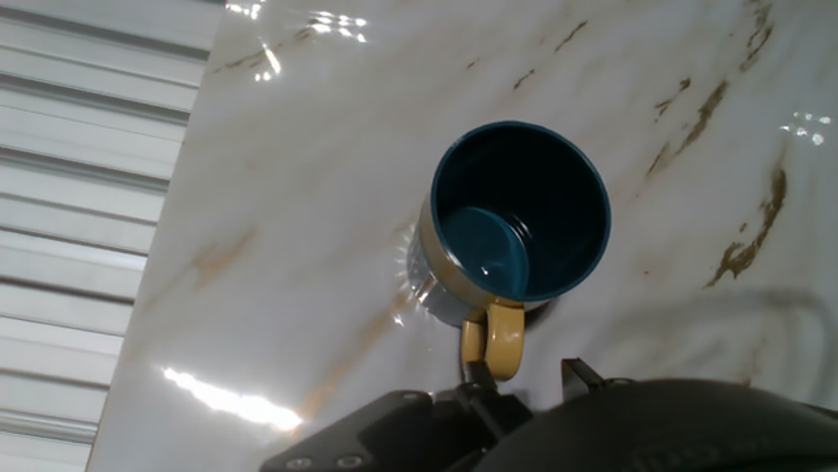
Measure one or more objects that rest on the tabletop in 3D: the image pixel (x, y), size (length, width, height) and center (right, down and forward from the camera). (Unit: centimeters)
1. blue mug: [513, 215]; [9.8, 8.5, 10.4]; [3.4, 0.8, 30.6] cm

